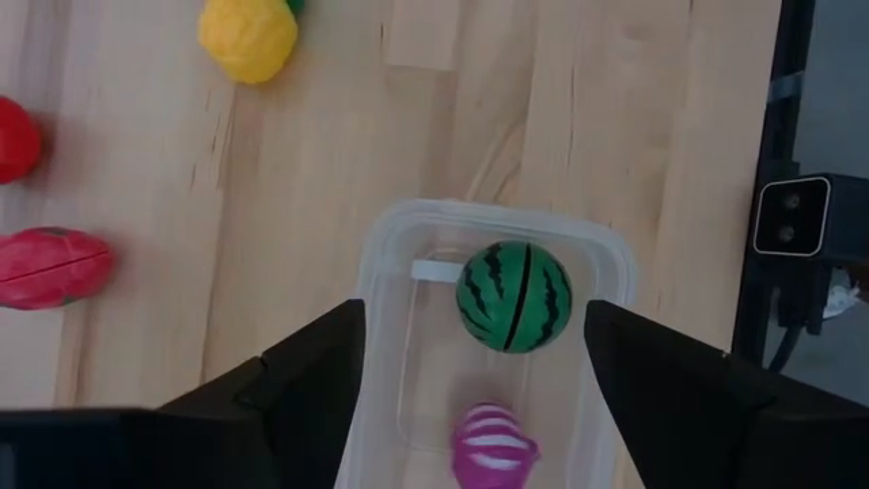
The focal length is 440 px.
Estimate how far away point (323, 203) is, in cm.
27.9
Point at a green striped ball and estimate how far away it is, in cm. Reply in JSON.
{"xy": [512, 295], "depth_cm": 21.6}
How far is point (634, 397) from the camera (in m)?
0.085
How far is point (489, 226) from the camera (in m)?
0.197
